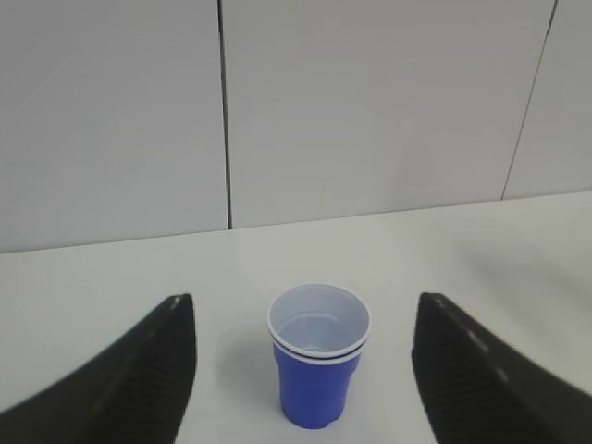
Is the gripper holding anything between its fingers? No, nothing is held.
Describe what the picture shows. A small, cup-shaped object with a white top and blue lower part sits on a pale surface in front of light grey panels, with dark gripper fingers at either side.
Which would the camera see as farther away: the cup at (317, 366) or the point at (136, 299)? the point at (136, 299)
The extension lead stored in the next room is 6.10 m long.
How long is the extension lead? 6.10 m
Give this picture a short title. Blue and white object on a table
